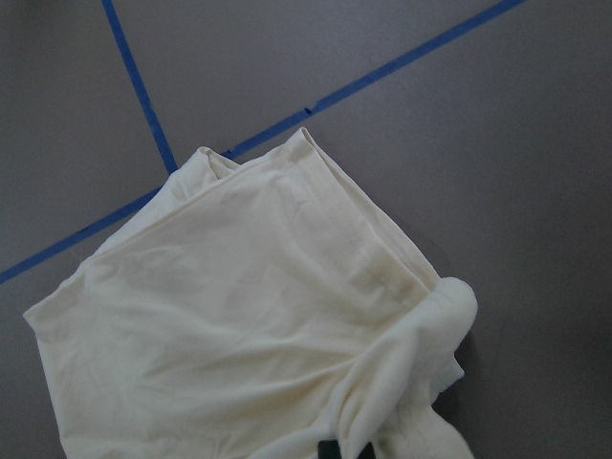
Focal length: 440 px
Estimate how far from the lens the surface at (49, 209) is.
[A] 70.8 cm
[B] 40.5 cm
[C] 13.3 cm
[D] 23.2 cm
[B]
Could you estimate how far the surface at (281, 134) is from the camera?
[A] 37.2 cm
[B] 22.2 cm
[A]
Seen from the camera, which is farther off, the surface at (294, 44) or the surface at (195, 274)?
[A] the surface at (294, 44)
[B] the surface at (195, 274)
[A]
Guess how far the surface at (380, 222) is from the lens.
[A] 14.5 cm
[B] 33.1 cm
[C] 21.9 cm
[B]
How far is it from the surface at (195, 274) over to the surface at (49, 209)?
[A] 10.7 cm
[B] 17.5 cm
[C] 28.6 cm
[B]
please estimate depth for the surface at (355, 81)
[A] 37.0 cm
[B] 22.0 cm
[A]
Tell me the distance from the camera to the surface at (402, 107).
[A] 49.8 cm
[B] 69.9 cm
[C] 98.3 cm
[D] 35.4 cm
[D]
